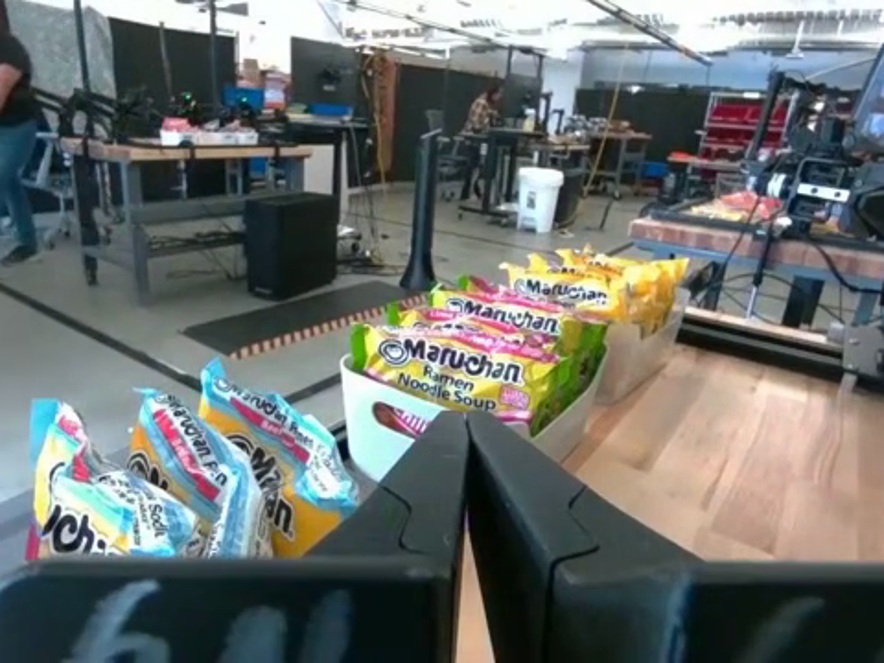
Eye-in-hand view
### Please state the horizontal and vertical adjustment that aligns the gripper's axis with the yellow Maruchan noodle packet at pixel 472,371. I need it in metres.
0.024 metres right, 0.092 metres down.

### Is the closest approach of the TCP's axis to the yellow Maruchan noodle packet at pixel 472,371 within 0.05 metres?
No.

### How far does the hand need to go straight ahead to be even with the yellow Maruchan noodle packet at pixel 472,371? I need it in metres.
Roughly 0.247 metres.

